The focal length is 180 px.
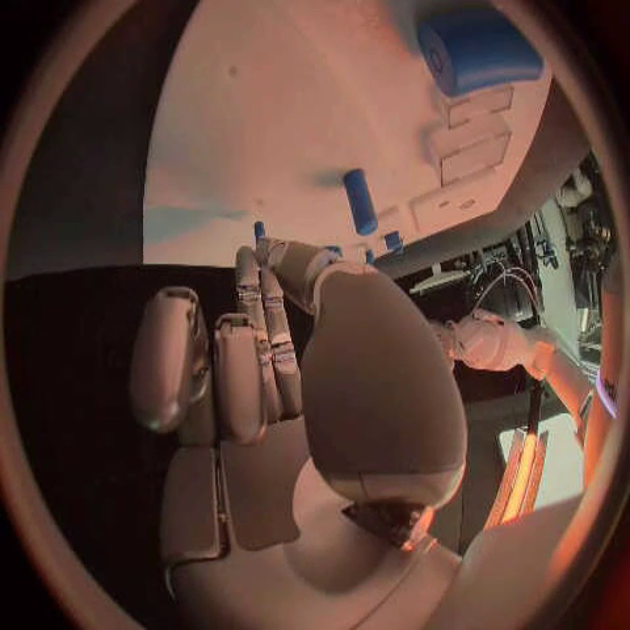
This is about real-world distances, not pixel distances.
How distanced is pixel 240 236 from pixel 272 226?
0.035m

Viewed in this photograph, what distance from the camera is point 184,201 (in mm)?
99

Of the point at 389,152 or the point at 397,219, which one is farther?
the point at 397,219

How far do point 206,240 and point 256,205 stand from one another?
67mm

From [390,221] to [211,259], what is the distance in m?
0.234

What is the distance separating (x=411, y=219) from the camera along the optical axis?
0.688 ft

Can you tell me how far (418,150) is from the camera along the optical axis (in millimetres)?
104

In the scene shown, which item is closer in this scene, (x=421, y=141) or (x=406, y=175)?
(x=421, y=141)

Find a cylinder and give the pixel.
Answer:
[479, 54]

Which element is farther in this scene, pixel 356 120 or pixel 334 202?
pixel 334 202

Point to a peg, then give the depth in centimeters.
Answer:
[357, 200], 11.1 centimeters

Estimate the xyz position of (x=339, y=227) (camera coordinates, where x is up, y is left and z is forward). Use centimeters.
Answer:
(8.5, -3.5, 20.9)

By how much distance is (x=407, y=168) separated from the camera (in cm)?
12.4

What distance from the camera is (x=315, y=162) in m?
0.108

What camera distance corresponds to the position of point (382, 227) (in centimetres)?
22.2

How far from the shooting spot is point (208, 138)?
0.067 m

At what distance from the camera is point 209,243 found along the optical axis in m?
0.164

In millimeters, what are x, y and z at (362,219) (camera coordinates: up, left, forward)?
(50, -35, 110)

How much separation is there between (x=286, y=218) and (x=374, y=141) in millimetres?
99
